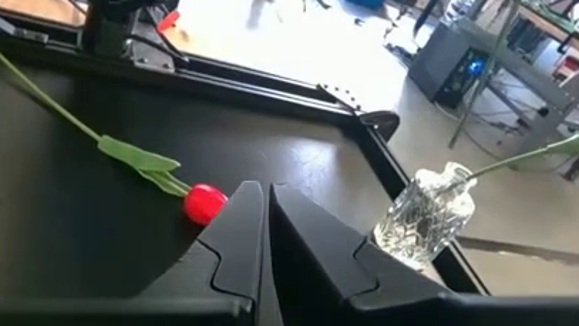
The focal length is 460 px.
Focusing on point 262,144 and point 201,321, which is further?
point 262,144

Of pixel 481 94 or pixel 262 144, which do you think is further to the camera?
pixel 481 94

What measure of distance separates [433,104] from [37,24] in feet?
10.802

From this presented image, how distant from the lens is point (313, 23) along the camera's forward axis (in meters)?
3.855

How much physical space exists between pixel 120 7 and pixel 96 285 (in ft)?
0.992

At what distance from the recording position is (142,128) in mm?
470

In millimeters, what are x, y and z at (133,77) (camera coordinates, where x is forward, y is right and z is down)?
(522, -184, -100)

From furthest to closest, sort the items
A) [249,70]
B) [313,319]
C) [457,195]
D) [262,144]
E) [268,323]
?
1. [249,70]
2. [262,144]
3. [457,195]
4. [268,323]
5. [313,319]

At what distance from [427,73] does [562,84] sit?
86.2 cm

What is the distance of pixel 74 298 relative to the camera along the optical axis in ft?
0.987

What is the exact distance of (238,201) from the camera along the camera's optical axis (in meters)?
0.092

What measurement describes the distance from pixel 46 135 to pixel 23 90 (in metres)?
0.071

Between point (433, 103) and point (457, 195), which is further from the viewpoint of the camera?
point (433, 103)

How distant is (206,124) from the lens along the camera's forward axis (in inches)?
20.92

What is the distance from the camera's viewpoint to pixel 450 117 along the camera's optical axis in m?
3.426

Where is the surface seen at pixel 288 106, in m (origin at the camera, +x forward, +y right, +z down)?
(0.624, -0.004, -0.077)

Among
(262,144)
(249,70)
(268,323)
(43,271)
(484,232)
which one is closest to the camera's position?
(43,271)

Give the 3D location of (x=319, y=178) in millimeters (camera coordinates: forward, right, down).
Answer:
(547, 32, 17)

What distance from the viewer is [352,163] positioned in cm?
60.7

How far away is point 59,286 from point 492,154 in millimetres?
3250

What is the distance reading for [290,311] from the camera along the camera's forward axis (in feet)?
0.288

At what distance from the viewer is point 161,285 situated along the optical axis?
0.062 metres

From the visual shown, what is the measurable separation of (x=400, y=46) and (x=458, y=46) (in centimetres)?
79.7
